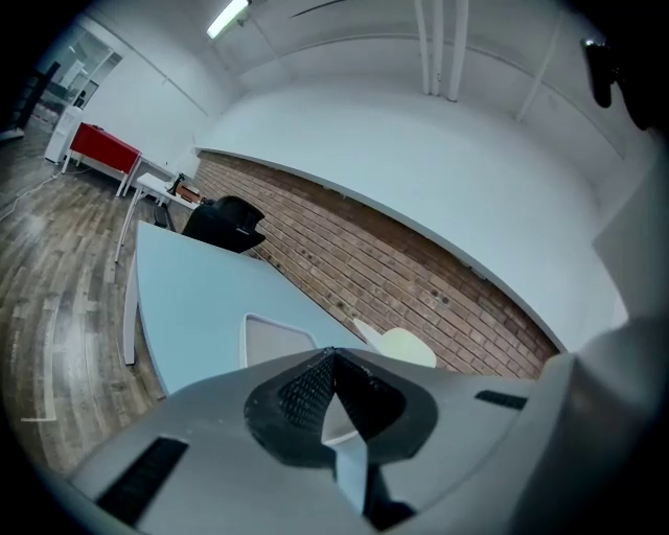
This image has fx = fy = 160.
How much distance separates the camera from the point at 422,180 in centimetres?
77.7 centimeters

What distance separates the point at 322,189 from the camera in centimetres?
111.3 centimeters

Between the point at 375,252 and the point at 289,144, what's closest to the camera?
The point at 375,252

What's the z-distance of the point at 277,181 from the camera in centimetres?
127.5 centimeters

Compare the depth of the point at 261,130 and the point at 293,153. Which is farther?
The point at 261,130

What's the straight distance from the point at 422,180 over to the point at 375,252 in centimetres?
51.5 centimeters

